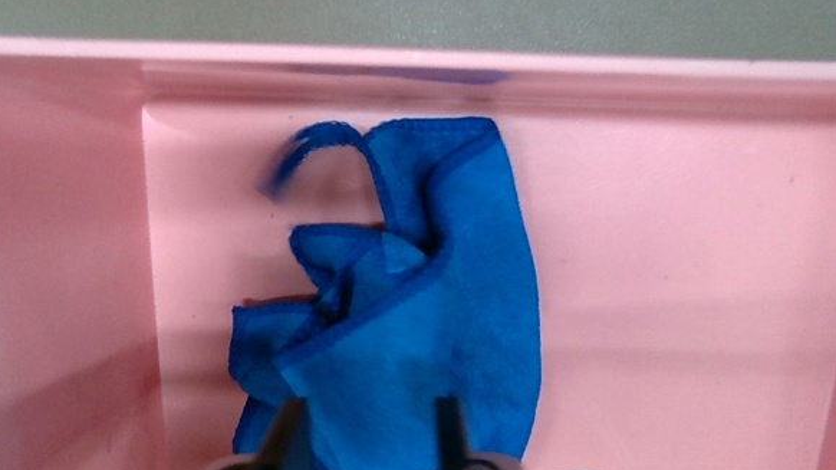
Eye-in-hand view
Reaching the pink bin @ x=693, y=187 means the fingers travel 0.129 m to the right, 0.067 m up and 0.071 m forward.
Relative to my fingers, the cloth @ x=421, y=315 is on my right.
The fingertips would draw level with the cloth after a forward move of 0.040 m.
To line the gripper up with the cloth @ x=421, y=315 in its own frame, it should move 0.016 m to the right and 0.023 m up.
